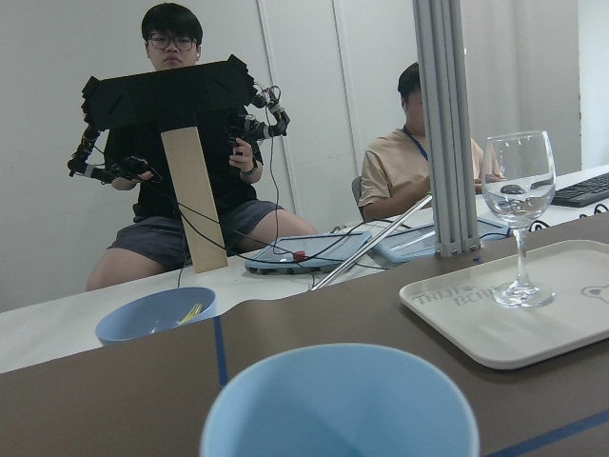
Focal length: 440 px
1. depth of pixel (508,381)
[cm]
Roughly 39.4 cm
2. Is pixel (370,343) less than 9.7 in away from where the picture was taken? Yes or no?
No
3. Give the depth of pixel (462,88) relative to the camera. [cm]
Roughly 62.9 cm
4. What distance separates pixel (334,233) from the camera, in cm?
Roughly 115.5 cm
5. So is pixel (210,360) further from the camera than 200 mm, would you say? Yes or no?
Yes
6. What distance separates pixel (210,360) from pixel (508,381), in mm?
Roughly 324 mm
